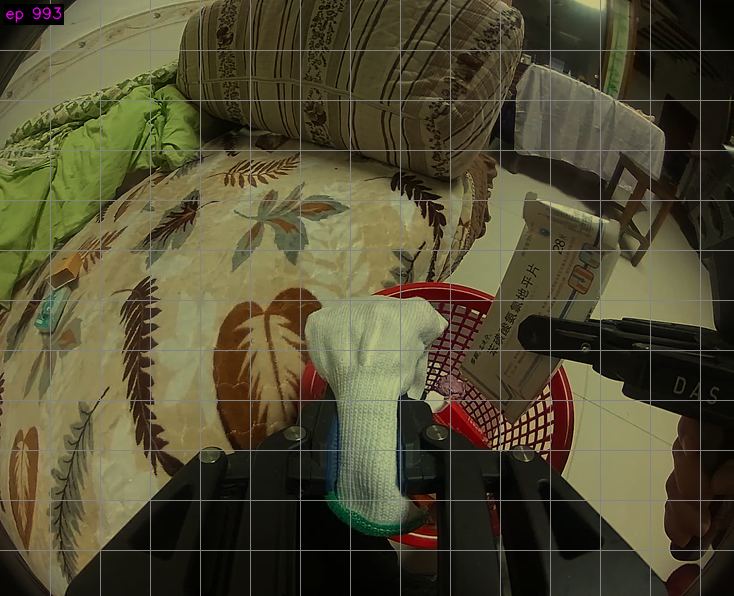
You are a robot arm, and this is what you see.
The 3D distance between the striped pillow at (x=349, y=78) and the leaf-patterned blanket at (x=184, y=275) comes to 14.2 inches.
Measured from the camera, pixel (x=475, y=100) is 10.4 inches away.
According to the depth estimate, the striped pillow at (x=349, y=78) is 12.8 inches from the camera.
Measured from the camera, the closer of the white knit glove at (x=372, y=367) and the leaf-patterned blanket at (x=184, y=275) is the white knit glove.
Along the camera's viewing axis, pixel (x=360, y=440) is 3.0 inches out.
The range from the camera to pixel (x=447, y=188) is 15.6 inches.
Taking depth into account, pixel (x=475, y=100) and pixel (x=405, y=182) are 6.4 inches apart.
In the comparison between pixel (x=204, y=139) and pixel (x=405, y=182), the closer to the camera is pixel (x=405, y=182).
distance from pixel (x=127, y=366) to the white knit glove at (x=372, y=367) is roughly 9.4 inches
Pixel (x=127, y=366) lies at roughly 7.2 inches from the camera.
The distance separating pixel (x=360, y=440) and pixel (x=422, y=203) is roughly 13.6 inches.
